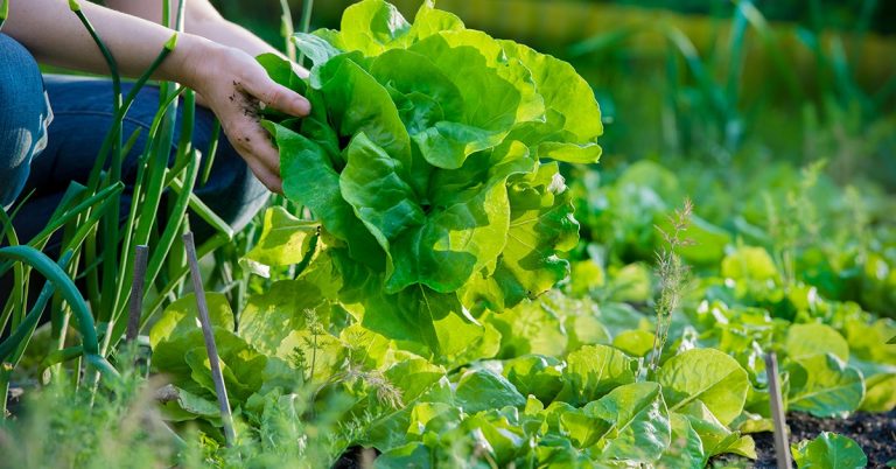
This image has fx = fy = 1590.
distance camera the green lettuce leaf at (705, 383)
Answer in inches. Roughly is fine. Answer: 73 inches.
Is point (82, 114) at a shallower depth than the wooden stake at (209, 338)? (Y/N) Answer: N.
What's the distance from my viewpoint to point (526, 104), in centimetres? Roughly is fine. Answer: 168 centimetres.
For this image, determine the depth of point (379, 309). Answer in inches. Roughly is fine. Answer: 68 inches.
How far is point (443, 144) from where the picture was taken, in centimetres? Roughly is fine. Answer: 165 centimetres.
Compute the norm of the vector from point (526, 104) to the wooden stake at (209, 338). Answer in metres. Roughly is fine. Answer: 0.41 metres.
